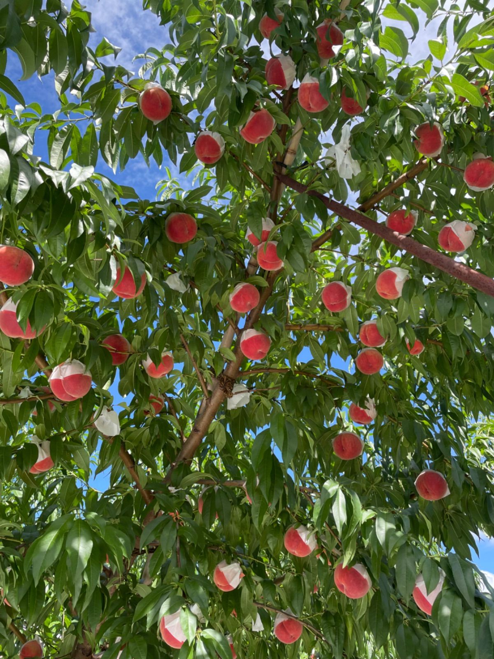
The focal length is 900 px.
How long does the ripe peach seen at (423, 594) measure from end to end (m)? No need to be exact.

0.1

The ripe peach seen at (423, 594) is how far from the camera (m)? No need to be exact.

1.7

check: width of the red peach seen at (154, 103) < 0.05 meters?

no

